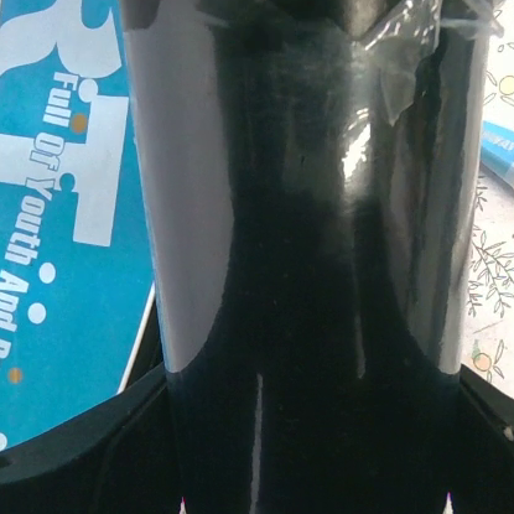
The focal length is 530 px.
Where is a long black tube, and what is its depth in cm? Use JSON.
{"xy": [311, 192], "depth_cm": 7.6}
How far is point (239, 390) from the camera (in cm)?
8.9
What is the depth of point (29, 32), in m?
0.307
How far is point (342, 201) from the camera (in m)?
0.077
